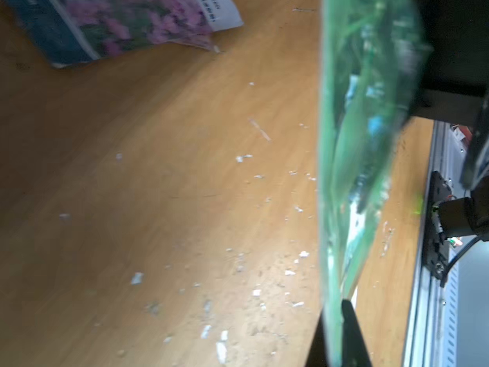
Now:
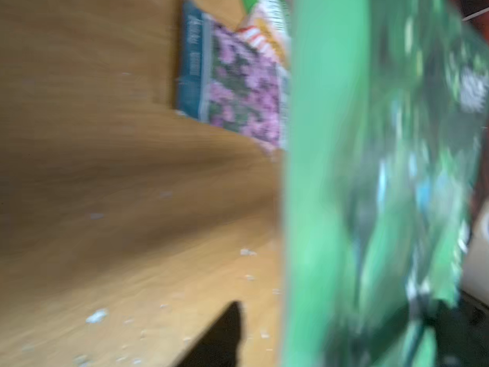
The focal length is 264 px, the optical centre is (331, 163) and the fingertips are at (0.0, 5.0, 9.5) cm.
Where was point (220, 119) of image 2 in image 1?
[115, 42]
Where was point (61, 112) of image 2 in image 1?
out of view
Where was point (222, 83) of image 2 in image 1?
out of view
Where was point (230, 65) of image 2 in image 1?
out of view
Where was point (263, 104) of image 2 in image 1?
out of view
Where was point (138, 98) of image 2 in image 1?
out of view
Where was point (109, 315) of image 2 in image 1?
[146, 273]
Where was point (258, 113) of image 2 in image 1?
[159, 4]
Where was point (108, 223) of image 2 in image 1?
[81, 213]
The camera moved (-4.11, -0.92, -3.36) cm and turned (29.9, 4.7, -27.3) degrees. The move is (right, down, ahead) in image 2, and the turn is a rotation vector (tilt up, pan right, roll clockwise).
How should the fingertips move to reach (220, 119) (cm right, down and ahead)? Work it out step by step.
Match in image 1: (115, 42)
Lens distortion: small, but non-square pixels can throw off triangulation
Depth ≈ 26.6 cm
Right of the camera ≈ -11.3 cm
Down from the camera ≈ -4.2 cm
From the fingertips = (right, down, depth) - fingertips = (-11.3, -4.2, 26.6) - (0.0, 5.0, 9.5) = (-11.3, -9.2, 17.1) cm
Between the fingers? no
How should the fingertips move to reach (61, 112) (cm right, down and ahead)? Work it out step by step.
Match in image 1: out of view, so can't triangulate
Depth ≈ 16.4 cm
Right of the camera ≈ -16.9 cm
Down from the camera ≈ -3.0 cm
From the fingertips = (right, down, depth) - fingertips = (-16.9, -3.0, 16.4) - (0.0, 5.0, 9.5) = (-16.9, -8.0, 6.9) cm
Between the fingers? no
